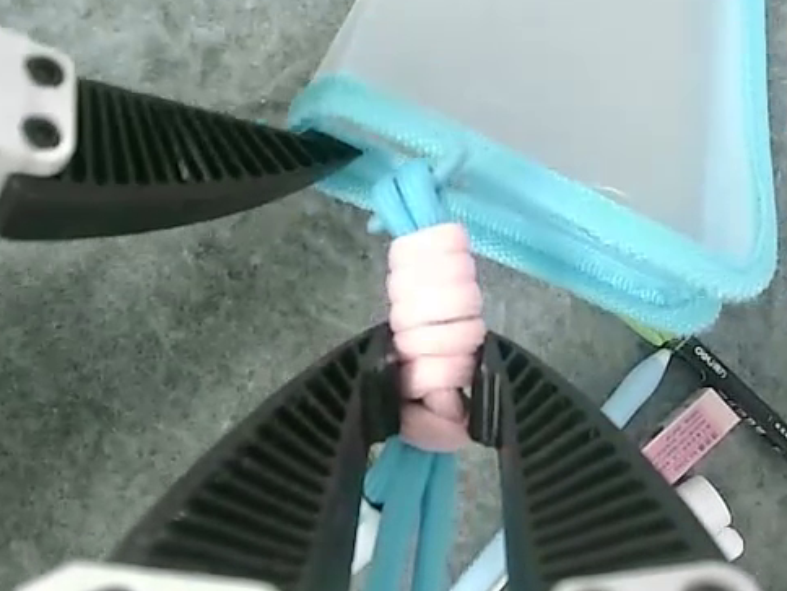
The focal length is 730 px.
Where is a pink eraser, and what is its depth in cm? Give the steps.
Position in the image: (706, 419)
Edges: (672, 417), (706, 452)
Size in pixels = sqrt((706 - 672)**2 + (452 - 417)**2) = 49 px
True size ~ 1.7 cm
Depth = focal length * true size / size in pixels = 730 * 1.7 / 49 = 25.3 cm
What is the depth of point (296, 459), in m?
0.098
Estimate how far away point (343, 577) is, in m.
0.095
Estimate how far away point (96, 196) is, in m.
0.123
